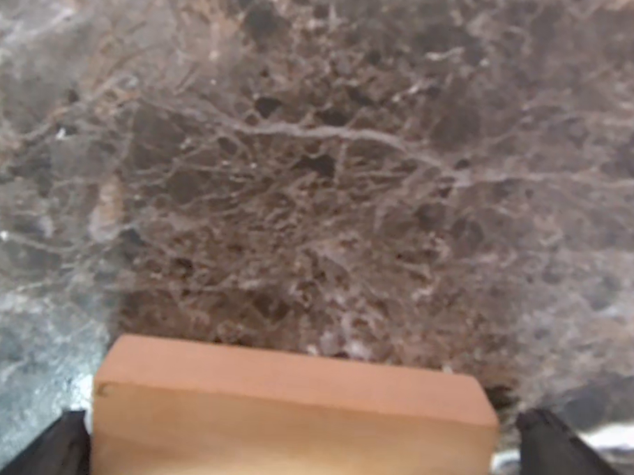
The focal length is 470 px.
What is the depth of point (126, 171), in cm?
9.1
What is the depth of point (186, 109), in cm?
8.9
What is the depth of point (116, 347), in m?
0.09
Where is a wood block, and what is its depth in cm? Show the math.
Location: (222, 427)
Endpoints: (93, 412), (490, 457)
Apparent span = sqrt((490 - 93)**2 + (457 - 412)**2) = 400 px
Real span ~ 7.2 cm
Distance from the camera = focal length * real span / apparent span = 470 * 7.2 / 400 = 8.5 cm
